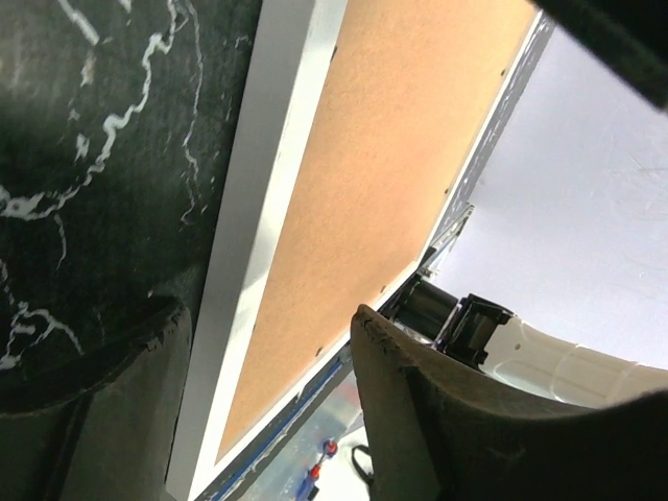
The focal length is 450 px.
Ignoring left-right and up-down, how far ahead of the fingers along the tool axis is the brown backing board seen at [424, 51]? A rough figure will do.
approximately 11 centimeters
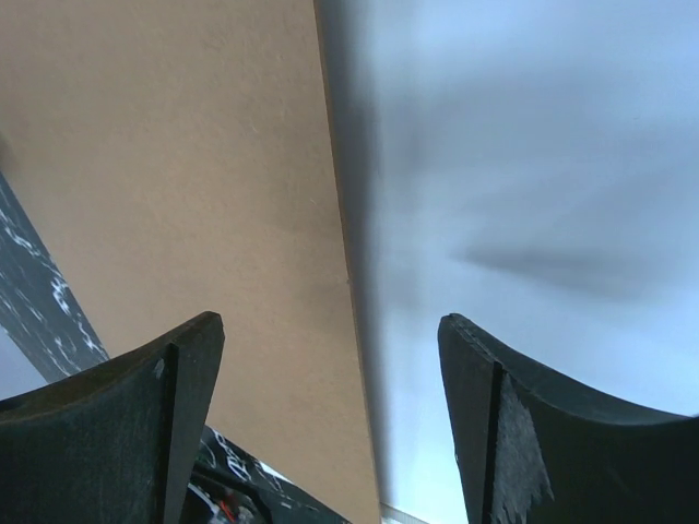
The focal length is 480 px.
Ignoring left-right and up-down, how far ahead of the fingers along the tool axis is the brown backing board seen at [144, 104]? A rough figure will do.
approximately 11 centimeters
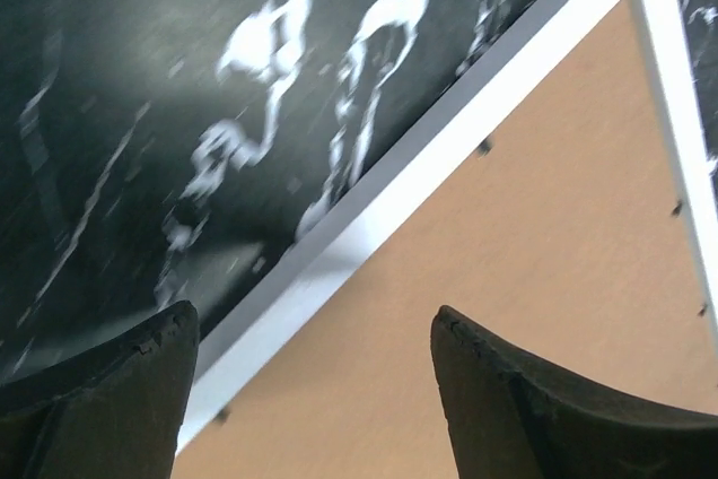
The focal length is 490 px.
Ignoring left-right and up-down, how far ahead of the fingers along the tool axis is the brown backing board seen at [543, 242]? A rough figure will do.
approximately 6 centimeters
